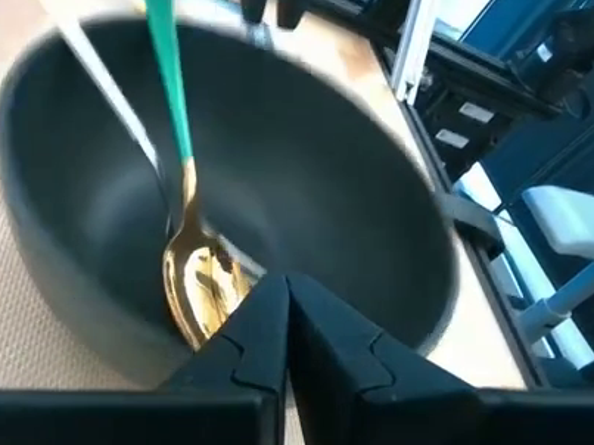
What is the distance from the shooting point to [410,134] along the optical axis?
0.409m

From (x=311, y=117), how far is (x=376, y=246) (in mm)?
65

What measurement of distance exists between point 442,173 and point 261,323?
33.5 centimetres

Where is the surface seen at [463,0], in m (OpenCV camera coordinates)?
(1.124, -1.511, 3.345)

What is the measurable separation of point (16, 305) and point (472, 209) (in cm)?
29.9

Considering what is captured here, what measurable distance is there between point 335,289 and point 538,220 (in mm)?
536

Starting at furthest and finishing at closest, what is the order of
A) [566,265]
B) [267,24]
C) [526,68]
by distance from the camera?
[566,265] > [526,68] > [267,24]

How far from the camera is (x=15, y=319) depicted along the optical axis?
15.3 centimetres

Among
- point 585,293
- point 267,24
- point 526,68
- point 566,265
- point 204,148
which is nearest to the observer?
point 204,148

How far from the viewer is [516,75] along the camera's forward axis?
62.1 centimetres

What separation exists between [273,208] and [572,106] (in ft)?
1.824

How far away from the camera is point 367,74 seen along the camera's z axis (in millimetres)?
451

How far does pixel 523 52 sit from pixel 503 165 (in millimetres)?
1882

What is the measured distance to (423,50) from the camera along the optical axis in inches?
18.13

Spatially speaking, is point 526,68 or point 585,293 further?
point 585,293

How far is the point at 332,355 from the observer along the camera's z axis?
70 millimetres

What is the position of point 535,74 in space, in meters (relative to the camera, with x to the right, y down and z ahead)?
(0.286, -0.179, 0.605)

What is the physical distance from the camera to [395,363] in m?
0.067

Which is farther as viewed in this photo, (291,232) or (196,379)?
(291,232)

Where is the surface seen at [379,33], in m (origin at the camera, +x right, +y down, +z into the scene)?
(0.085, -0.199, 0.509)

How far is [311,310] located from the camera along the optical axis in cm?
8.5

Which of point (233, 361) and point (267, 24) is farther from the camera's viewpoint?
point (267, 24)

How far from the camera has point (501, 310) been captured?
303mm
